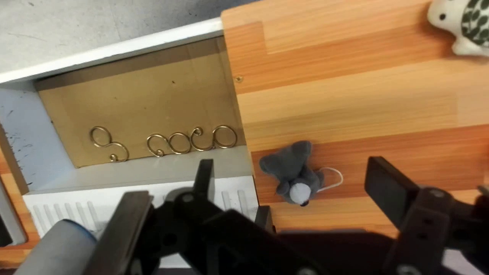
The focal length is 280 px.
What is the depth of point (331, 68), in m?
0.249
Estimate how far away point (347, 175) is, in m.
0.280
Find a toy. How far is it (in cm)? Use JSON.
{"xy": [289, 172], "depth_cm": 27.5}
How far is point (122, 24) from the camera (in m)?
0.874
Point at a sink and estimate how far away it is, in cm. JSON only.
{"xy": [103, 199], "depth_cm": 35.3}
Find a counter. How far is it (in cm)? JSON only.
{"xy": [344, 103], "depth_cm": 25.6}
